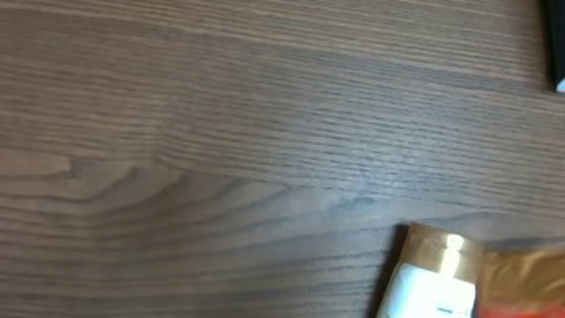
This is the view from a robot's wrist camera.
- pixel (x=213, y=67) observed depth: 35.1 cm.
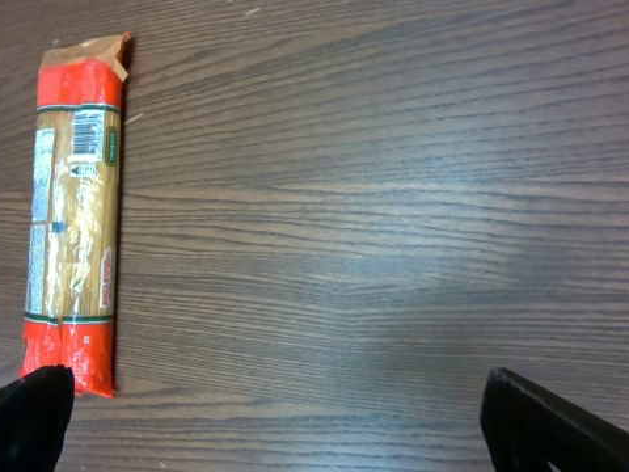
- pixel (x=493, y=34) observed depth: 30.7 cm.
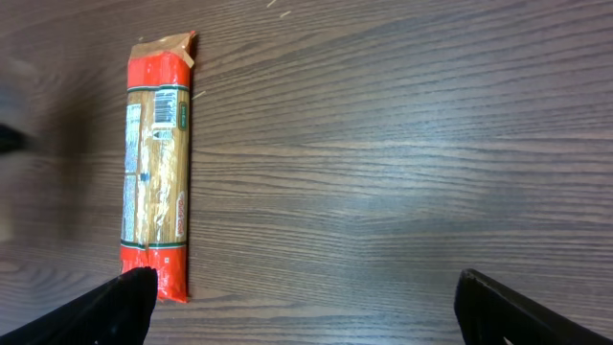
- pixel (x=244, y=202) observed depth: 34.7 cm.
